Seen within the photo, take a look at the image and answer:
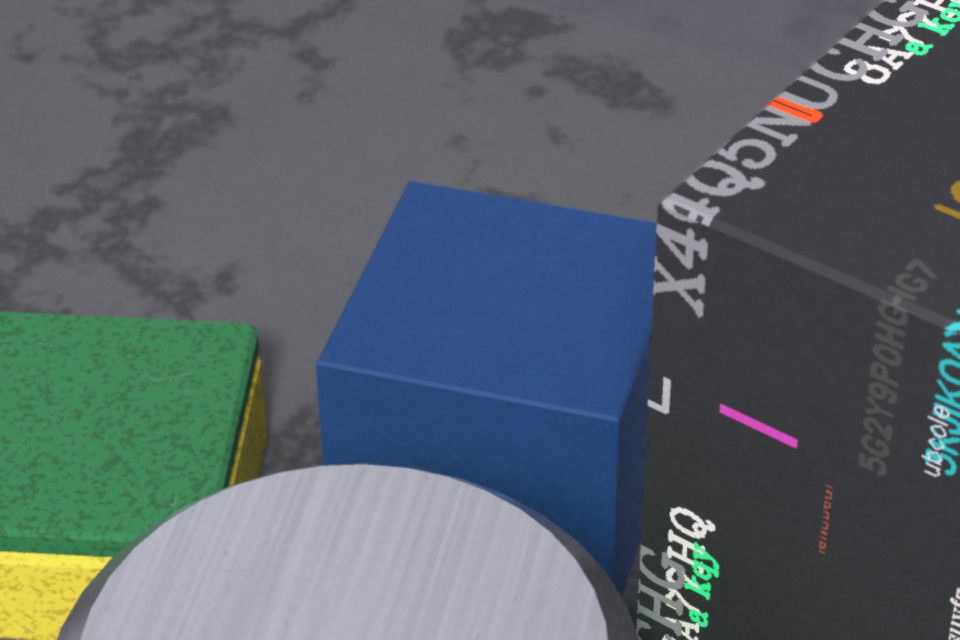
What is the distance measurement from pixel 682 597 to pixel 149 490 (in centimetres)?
13.7

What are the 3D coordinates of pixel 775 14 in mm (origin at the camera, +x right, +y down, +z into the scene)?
(270, -280, 2223)

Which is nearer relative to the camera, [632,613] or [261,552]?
[261,552]

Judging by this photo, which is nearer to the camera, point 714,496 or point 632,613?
point 714,496

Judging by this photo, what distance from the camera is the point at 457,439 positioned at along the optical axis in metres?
0.407

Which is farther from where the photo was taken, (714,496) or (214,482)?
(214,482)

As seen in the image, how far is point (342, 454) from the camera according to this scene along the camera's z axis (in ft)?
1.370

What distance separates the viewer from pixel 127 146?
538 mm

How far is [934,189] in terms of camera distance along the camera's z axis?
0.269 m

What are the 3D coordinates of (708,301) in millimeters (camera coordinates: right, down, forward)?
(26, -2, 273)

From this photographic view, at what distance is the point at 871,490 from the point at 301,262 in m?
0.249

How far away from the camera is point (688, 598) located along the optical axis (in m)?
0.305

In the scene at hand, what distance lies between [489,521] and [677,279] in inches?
1.39

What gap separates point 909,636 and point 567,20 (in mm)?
312

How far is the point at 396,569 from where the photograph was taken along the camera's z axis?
0.274 m

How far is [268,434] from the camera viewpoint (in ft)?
1.534

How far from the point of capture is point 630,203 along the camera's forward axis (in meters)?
0.521

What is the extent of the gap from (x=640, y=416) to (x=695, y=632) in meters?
0.111

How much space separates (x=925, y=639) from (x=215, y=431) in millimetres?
176

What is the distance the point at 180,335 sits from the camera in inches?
17.55

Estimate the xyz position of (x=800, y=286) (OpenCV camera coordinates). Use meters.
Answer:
(0.035, -0.004, 0.262)
